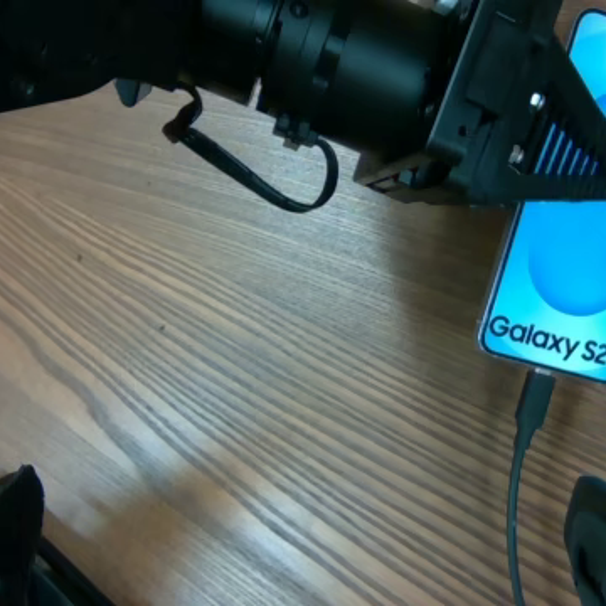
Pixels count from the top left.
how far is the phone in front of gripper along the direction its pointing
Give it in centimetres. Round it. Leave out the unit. 15
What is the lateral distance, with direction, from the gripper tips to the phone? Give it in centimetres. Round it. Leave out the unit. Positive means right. +12
